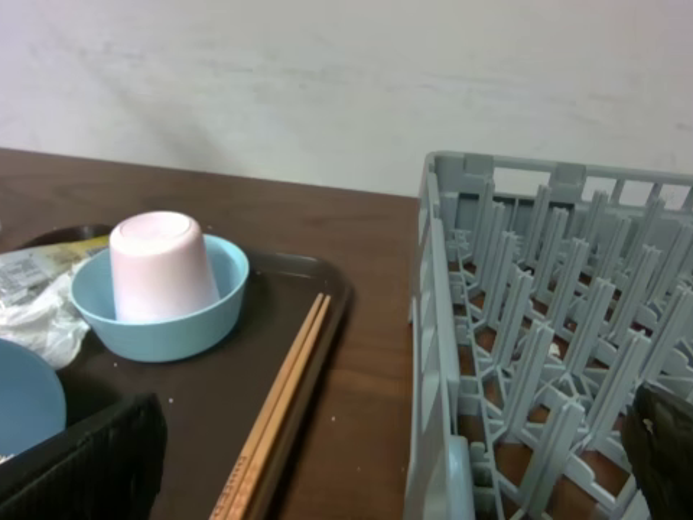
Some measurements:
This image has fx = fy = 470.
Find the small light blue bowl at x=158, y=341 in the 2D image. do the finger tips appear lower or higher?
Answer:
lower
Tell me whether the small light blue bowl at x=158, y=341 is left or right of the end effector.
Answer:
left
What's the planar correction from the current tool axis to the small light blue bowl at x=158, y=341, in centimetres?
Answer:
left: 15, then down: 11
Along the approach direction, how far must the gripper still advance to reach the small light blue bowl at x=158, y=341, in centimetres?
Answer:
18
